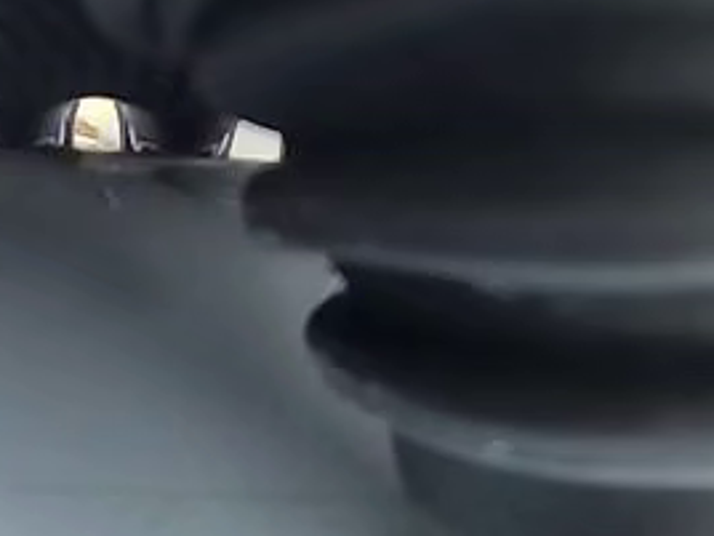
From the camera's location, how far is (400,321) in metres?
0.065

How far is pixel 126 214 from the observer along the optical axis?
82 millimetres

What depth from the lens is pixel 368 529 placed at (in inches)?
2.94

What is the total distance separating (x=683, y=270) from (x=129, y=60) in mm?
54

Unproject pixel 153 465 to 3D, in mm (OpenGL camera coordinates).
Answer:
(-19, -18, -71)

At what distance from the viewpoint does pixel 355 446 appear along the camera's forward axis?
0.251ft

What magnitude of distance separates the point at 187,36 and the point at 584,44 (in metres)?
0.030

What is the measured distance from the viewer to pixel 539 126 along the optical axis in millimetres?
54

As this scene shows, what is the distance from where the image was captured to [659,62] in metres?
0.052

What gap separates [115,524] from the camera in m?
0.069

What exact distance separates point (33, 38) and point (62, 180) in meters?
0.015

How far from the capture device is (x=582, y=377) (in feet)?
0.186

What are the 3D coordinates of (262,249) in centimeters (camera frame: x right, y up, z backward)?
(-1.0, 0.2, -8.1)

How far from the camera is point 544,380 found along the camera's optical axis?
5.7cm

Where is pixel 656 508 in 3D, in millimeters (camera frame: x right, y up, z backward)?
(20, -16, -58)

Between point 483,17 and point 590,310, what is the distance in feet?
0.064

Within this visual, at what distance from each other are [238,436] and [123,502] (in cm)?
1.2
